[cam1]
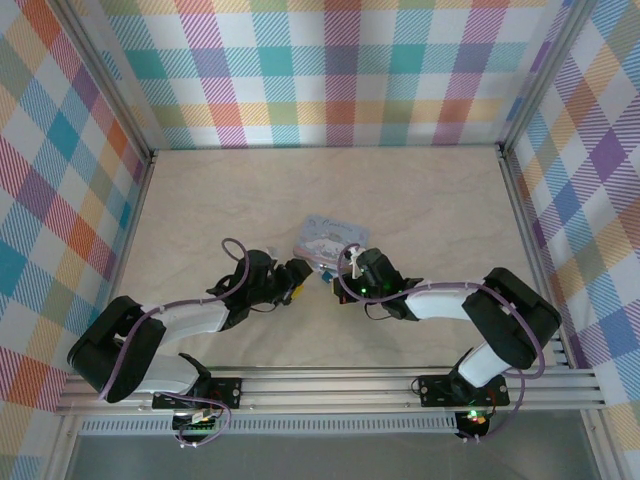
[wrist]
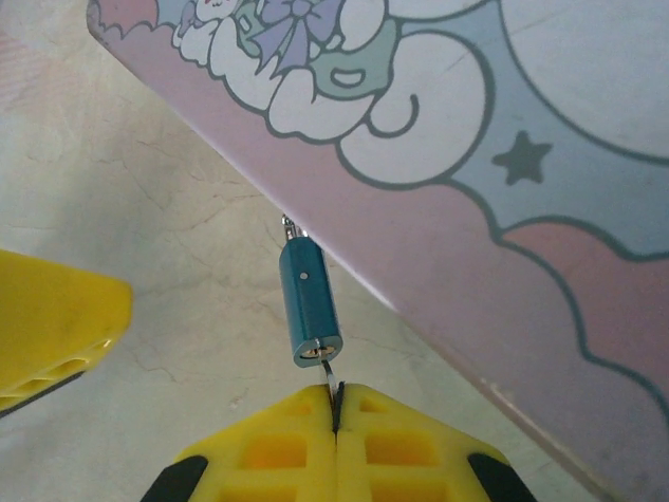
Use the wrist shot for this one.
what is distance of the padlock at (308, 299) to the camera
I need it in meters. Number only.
0.088
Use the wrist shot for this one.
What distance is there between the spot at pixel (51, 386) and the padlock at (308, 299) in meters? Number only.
0.111
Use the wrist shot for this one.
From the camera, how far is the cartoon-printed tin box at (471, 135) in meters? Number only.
0.047
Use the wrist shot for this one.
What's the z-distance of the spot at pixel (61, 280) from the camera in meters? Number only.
0.130
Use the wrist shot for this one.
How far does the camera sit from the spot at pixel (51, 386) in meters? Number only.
0.140
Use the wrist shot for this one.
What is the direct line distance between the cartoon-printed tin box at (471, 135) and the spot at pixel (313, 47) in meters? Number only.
0.030
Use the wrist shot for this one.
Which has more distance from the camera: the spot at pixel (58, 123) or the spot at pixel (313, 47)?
spot at pixel (58, 123)
